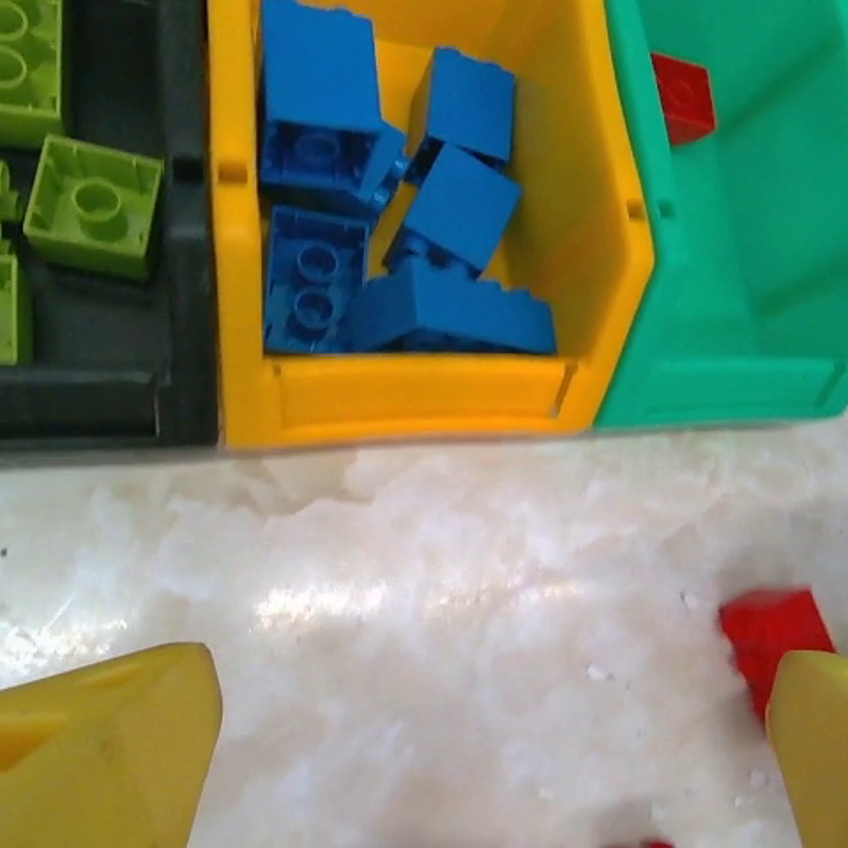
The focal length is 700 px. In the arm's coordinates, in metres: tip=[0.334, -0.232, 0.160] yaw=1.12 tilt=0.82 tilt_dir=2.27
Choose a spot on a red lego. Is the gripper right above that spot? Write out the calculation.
Red lego: pixel (684, 83)
Where the gripper would land: (311, 646)
Gap right in the image: about 0.137 m
Gap up in the image: about 0.238 m
Image right, in the arm's axes = (cos(yaw), sin(yaw)) = (cos(1.12), sin(1.12)) = (0.436, 0.900)
Image up, in the arm's axes = (-sin(yaw), cos(yaw)) = (-0.900, 0.436)
Move = gap right * image right + gap up * image up = 0.137 * (0.436, 0.900) + 0.238 * (-0.900, 0.436) = (-0.154, 0.227) m
Goal = tip + move = (0.334, -0.232) + (-0.154, 0.227) = (0.180, -0.005) m
Distance to move = sqrt((-0.154)^2 + 0.227^2) = 0.274 m
Lined up (within 0.02 m)? 0.274 >= 0.02, so no
